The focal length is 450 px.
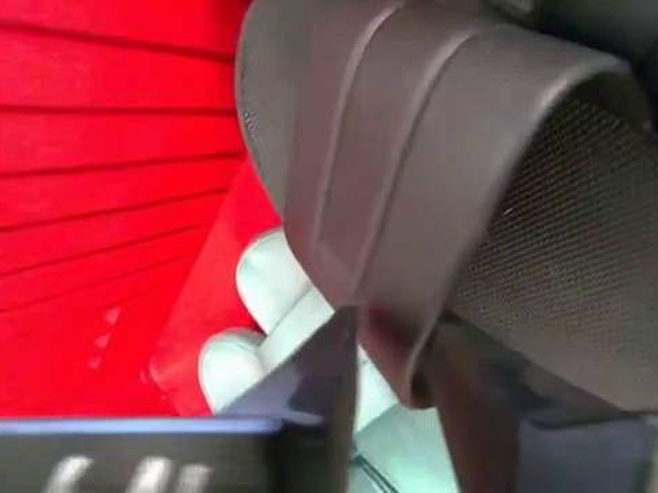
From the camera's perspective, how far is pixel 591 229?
11.1 cm

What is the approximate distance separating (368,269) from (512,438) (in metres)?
0.057

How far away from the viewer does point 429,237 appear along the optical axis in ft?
0.306

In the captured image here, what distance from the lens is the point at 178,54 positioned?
201 mm

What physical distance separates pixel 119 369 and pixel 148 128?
251 mm

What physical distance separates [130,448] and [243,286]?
253 mm

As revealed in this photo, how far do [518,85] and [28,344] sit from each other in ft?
1.020

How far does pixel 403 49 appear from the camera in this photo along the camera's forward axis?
3.64 inches

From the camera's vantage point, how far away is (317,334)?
0.279 feet

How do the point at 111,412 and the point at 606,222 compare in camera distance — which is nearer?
the point at 606,222

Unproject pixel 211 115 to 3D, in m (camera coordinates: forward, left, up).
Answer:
(0.243, 0.063, 0.071)

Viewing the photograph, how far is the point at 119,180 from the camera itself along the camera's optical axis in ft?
0.763

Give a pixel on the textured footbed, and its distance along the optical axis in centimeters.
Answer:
(594, 206), 10.9 centimeters

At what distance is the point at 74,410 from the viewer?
37.9cm

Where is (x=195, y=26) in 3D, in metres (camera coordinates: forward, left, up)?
(0.197, 0.058, 0.097)

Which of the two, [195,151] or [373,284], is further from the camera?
[195,151]

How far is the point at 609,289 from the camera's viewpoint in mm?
113

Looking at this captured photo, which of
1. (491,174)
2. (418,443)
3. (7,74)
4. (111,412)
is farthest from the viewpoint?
(111,412)
